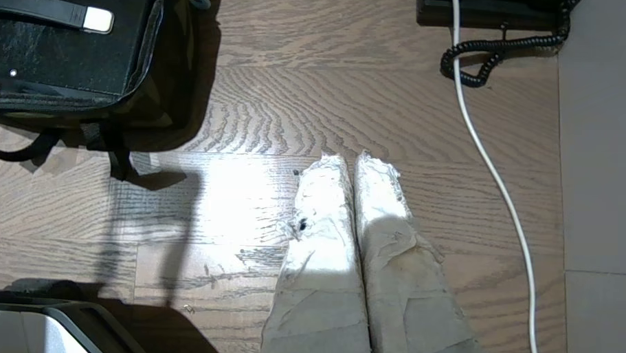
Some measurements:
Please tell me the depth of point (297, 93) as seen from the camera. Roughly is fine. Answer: 26 in
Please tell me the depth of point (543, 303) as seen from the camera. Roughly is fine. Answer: 25 in
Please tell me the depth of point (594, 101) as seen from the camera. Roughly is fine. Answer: 23 in
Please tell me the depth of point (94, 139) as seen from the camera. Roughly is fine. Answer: 21 in
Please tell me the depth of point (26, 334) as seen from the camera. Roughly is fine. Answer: 15 in
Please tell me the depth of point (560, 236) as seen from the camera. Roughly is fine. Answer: 25 in
